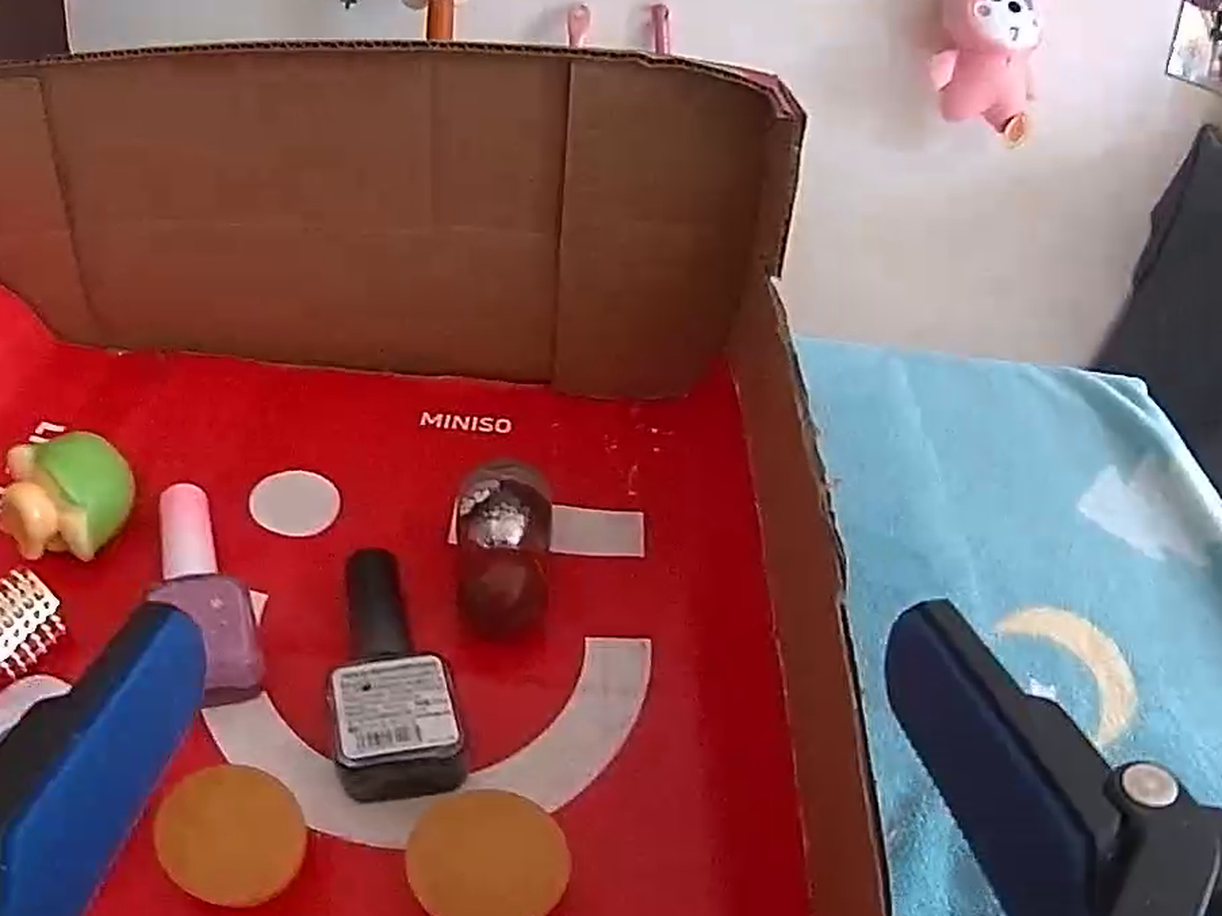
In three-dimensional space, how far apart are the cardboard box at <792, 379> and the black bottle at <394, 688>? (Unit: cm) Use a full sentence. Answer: The estimated distance from the black bottle at <394, 688> to the cardboard box at <792, 379> is 13.3 cm.
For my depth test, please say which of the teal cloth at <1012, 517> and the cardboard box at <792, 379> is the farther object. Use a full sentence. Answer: For the teal cloth at <1012, 517> versus the cardboard box at <792, 379>, the deeper object is the teal cloth.
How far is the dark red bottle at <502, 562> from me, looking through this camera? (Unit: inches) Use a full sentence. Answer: The distance from the camera to the dark red bottle at <502, 562> is 9.2 in.
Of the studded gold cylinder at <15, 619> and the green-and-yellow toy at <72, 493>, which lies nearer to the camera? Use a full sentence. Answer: Out of the studded gold cylinder at <15, 619> and the green-and-yellow toy at <72, 493>, closest to the camera is the studded gold cylinder.
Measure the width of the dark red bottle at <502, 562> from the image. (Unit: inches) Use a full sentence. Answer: The width across the dark red bottle at <502, 562> works out to 1.1 in.
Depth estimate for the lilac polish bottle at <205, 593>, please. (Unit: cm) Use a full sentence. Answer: The z-distance from the camera to the lilac polish bottle at <205, 593> is 21.5 cm.
